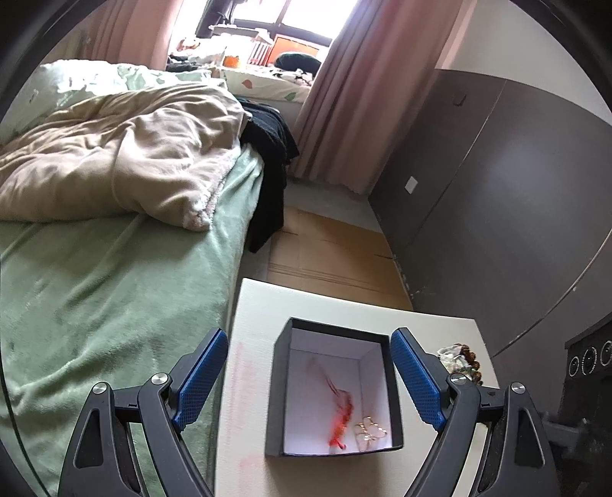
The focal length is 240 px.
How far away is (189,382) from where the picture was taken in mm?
69

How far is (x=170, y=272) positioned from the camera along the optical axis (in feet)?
0.79

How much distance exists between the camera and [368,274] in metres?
1.08

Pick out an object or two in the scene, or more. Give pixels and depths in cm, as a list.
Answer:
- dark wall panel (497, 190): 63.6 cm
- black garment (272, 161): 66.1 cm
- beige quilt (126, 153): 23.4 cm
- white desk (428, 325): 32.7 cm
- open black box (337, 390): 21.3 cm
- bed (115, 268): 20.8 cm

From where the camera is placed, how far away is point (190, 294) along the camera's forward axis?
23.2cm

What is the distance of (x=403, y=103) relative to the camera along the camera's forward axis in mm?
1094

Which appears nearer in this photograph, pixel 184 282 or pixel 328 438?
pixel 328 438

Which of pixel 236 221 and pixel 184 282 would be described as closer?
pixel 184 282

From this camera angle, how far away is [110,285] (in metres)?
0.19

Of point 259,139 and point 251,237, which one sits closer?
point 259,139

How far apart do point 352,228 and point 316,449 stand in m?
1.24

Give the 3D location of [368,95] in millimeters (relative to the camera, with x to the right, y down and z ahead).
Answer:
(360, -1005, 1092)

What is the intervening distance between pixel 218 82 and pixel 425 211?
1301mm

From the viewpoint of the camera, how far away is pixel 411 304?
1.03 metres

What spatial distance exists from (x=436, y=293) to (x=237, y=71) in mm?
1661

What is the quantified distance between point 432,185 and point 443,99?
57.8 centimetres

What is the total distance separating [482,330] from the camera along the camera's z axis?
622mm

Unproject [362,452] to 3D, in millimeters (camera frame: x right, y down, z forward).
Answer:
(39, 135, 127)
